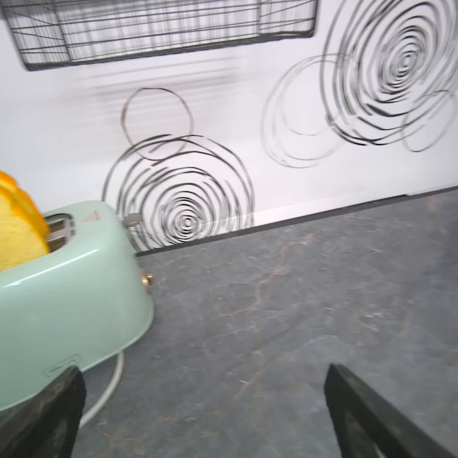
The off-center distance of the mint toaster at (18, 317) from the gripper centerline is 7.1 inches left.
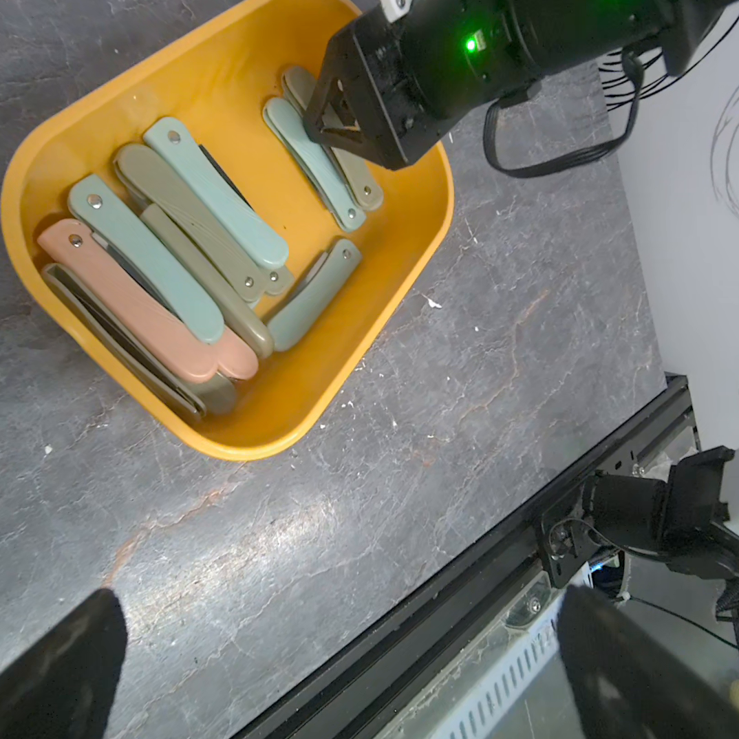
The off-center distance of the olive-green fruit knife at (367, 183) from the gripper centerline is 0.8 inches right.
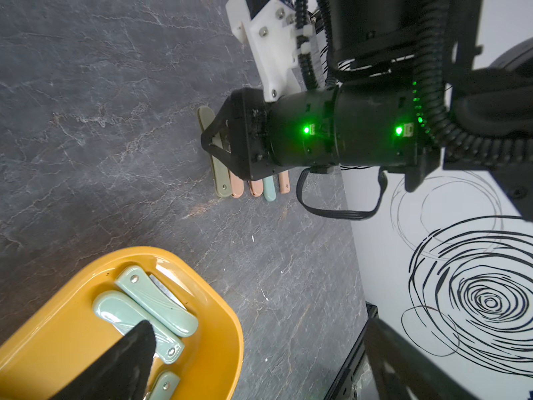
The off-center distance of the mustard-yellow storage box at (218, 311) from the gripper centerline is 1.5 inches left.
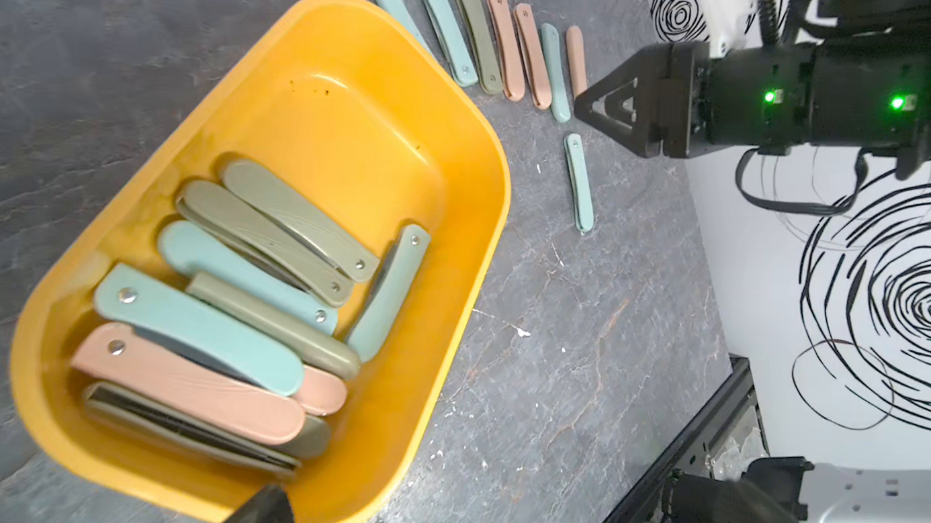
The off-center distance of the mustard-yellow storage box at (344, 131) from the gripper centerline is 4.1 inches left.
